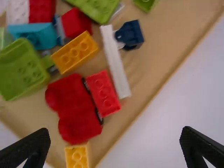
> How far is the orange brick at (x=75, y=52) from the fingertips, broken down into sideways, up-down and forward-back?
left by 6 cm, up by 3 cm and forward by 13 cm
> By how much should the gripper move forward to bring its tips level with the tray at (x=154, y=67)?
13 cm
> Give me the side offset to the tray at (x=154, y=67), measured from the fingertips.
right by 6 cm
